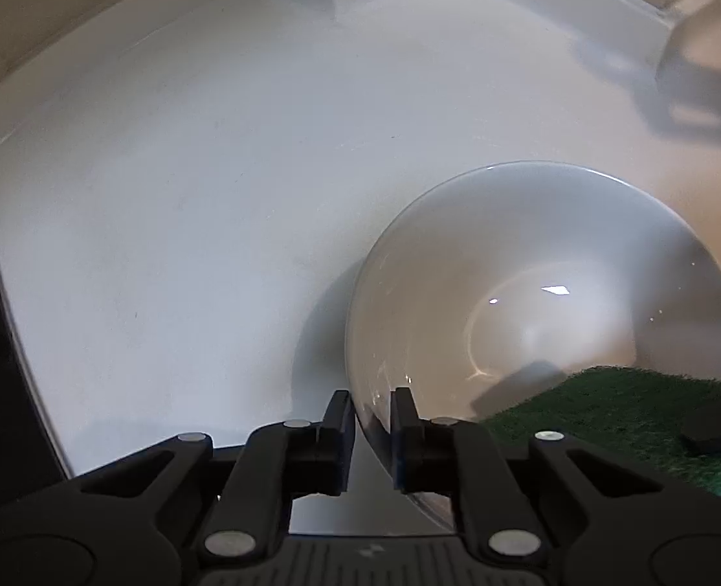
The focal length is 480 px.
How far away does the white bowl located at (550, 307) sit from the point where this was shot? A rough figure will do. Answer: ~20 centimeters
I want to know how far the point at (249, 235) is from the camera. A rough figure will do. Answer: ~28 centimeters
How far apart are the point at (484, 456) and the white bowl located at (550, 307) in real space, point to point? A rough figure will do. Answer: ~14 centimeters
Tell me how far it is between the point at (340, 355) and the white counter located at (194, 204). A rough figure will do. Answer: ~14 centimeters
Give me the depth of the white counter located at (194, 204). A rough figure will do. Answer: ~29 centimeters
